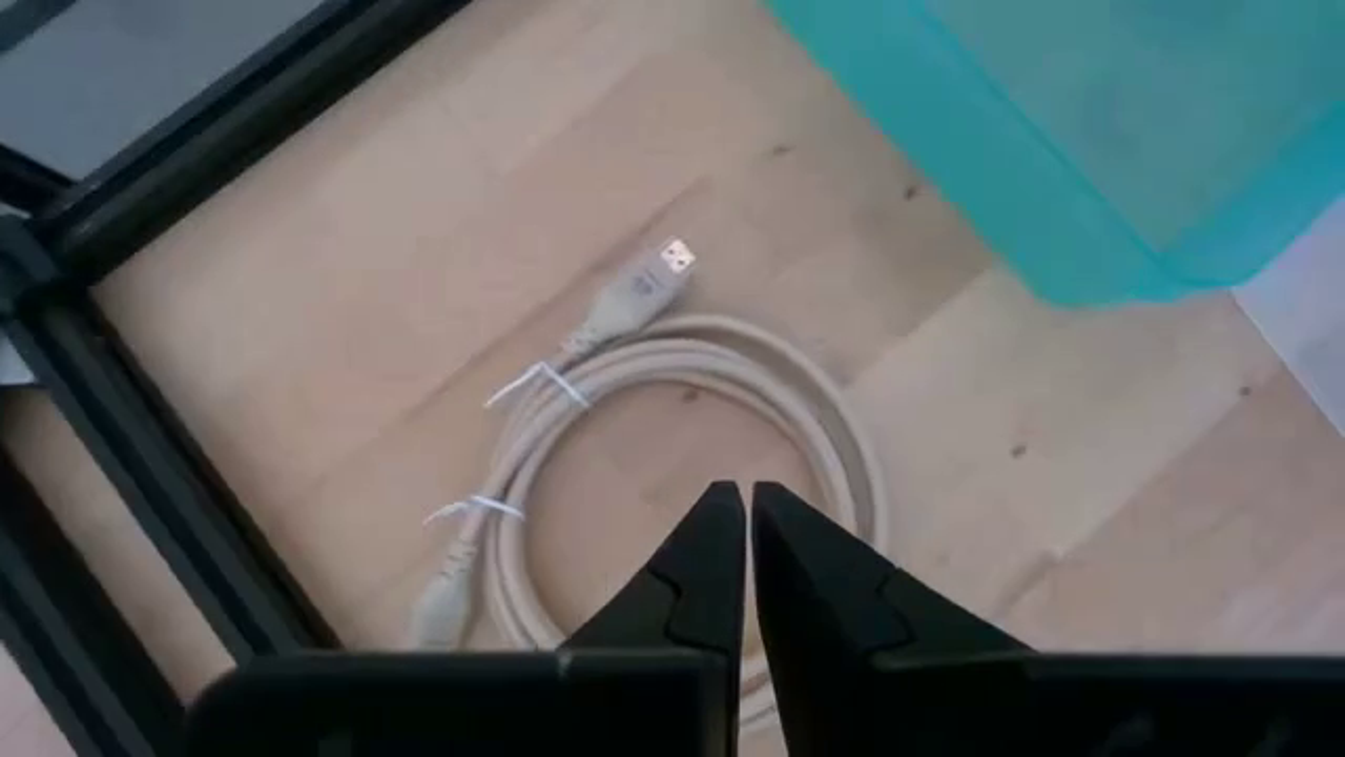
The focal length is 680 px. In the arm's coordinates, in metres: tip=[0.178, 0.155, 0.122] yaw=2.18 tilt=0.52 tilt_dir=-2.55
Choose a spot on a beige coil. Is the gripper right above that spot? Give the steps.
Beige coil: at (673, 451)
Going straight down, the gripper lands at: (705, 503)
Error right in the image ≈ -0.010 m
Error up in the image ≈ 0.018 m
Image right, in the arm's axes = (cos(yaw), sin(yaw)) = (cos(2.18), sin(2.18)) = (-0.572, 0.820)
Image up, in the arm's axes = (-sin(yaw), cos(yaw)) = (-0.820, -0.572)
Move = error right * image right + error up * image up = -0.010 * (-0.572, 0.820) + 0.018 * (-0.820, -0.572) = (-0.009, -0.018) m
Target = tip + move = (0.178, 0.155) + (-0.009, -0.018) = (0.169, 0.137) m
Distance to move = sqrt((-0.009)^2 + (-0.018)^2) = 0.02012 m
Lined up (within 0.02 m)? 0.02012 >= 0.02, so no
